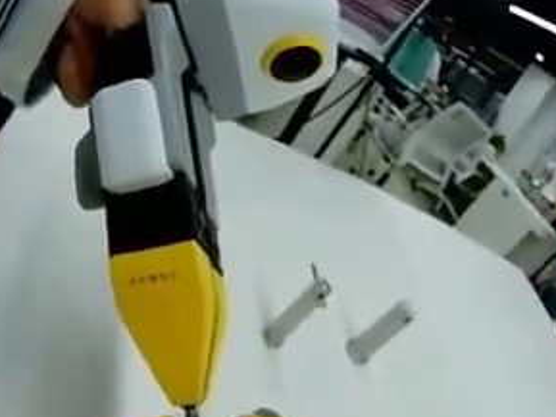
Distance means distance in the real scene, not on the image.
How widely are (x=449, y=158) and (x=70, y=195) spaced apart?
256.2 cm

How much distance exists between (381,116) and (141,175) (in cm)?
271.8

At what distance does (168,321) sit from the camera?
0.339 feet

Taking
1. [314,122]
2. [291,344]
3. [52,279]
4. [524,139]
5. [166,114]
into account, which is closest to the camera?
[166,114]

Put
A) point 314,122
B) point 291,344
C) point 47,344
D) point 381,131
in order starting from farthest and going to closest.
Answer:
point 381,131 → point 314,122 → point 291,344 → point 47,344

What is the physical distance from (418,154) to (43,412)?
2.503m

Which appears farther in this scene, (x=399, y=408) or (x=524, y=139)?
(x=524, y=139)

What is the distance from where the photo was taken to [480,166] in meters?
3.487

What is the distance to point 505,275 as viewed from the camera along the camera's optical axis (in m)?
0.835

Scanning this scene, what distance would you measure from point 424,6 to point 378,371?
558mm

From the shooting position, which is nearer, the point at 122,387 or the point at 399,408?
the point at 122,387

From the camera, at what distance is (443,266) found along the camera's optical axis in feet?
2.016

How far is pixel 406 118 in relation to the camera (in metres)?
2.655

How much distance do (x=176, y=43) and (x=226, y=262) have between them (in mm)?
216

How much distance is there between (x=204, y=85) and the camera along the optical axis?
0.548 ft

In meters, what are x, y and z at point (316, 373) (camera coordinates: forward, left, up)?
(0.286, -0.032, -0.121)

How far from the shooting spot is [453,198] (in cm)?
361.9

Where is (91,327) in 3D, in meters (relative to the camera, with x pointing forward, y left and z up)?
(0.210, 0.106, -0.069)

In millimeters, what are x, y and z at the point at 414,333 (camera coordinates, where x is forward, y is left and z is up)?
(412, -153, -130)

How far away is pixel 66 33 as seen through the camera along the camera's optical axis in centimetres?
15.0

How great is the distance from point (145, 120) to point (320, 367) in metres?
0.245

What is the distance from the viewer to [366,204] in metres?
0.603
